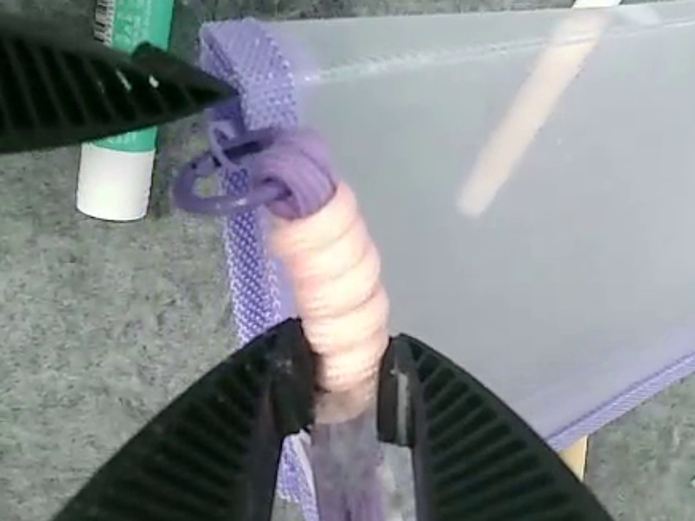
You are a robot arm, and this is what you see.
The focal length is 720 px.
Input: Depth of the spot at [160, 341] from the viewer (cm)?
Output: 24.5 cm
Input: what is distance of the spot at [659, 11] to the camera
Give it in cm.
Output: 21.7 cm
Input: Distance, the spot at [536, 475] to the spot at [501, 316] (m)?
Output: 0.145 m
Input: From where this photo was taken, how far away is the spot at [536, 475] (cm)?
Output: 9.1 cm
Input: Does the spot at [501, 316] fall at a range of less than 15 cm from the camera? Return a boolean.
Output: false
